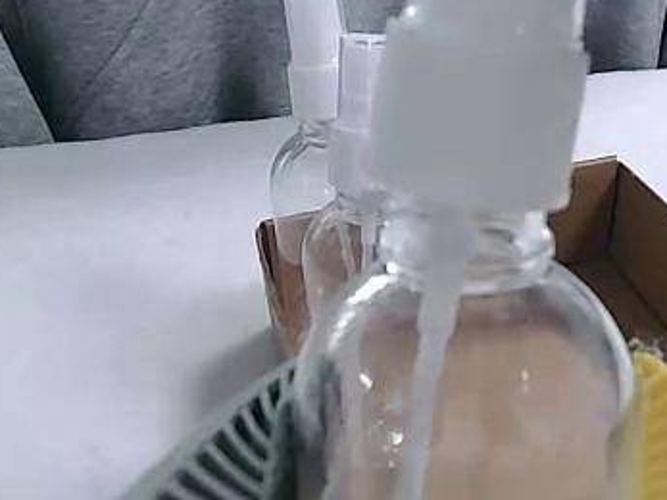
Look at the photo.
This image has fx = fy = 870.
depth to the surface at (460, 14): 9cm
more remote of the surface at (508, 293) and the surface at (660, 247): the surface at (660, 247)
the surface at (452, 24) compared to the surface at (33, 235), nearer: the surface at (452, 24)
